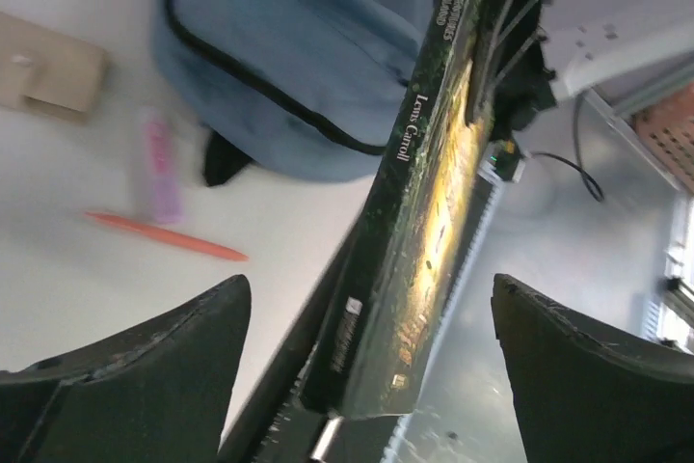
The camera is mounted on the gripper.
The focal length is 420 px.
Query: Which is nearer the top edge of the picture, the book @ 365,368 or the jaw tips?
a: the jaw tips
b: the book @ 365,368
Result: a
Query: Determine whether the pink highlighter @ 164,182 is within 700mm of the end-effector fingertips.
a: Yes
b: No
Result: a
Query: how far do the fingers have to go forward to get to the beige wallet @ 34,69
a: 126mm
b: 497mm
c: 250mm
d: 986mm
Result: c
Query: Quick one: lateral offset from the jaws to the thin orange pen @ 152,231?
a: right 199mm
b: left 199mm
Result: b
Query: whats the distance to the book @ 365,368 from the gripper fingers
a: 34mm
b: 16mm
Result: a
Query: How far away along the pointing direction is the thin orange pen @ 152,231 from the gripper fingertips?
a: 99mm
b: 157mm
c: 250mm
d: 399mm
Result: b
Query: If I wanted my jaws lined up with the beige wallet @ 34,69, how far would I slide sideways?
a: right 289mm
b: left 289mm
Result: b
